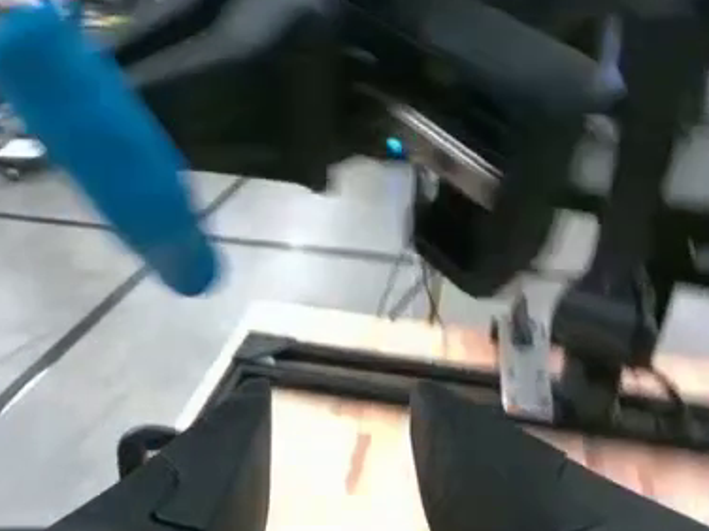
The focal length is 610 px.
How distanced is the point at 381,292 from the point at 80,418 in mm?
1330

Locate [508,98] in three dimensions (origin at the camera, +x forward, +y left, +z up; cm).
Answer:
(12.3, -2.9, 3.2)

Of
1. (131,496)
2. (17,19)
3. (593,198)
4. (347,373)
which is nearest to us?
(131,496)

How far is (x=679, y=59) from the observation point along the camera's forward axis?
470 mm

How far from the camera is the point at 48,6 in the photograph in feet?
0.32

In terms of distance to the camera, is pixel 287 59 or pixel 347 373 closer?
pixel 287 59

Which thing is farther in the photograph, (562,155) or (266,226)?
(266,226)

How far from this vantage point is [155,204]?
119 mm

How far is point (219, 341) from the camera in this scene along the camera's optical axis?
225.3 centimetres

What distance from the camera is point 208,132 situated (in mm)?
159

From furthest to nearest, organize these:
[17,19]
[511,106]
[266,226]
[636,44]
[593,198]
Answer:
[266,226] → [593,198] → [636,44] → [511,106] → [17,19]

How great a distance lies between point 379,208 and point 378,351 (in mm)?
2842

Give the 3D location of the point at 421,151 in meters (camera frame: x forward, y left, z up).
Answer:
(0.151, -0.016, 0.027)

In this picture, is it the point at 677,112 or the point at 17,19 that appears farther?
the point at 677,112

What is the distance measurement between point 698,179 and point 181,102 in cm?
96.2

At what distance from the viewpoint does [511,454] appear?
77mm

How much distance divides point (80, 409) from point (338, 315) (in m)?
1.42

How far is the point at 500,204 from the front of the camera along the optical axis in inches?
5.32

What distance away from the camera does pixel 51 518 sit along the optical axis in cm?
146.6

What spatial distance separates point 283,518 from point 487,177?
0.45 m

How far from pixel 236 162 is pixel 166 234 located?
0.170 feet

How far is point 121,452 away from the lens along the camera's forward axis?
21.54 inches

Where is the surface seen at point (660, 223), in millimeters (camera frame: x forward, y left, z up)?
(882, -413, 56)
